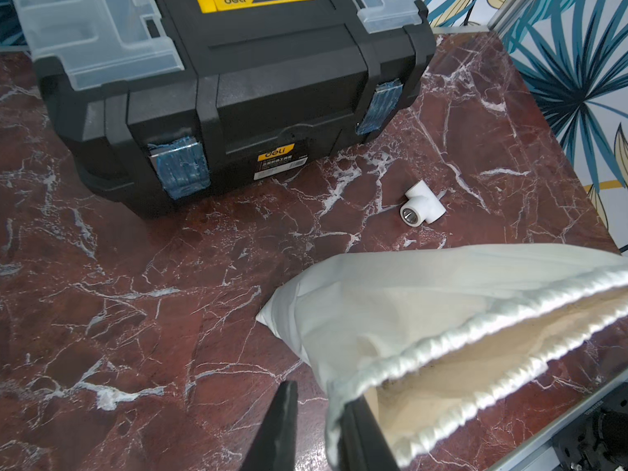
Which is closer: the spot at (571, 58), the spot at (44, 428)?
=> spot at (44, 428)
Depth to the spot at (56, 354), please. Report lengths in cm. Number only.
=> 30.2
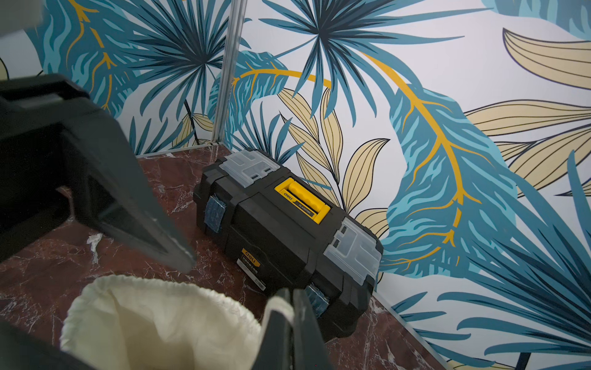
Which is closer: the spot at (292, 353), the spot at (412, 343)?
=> spot at (292, 353)
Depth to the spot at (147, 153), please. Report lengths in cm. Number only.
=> 71.9
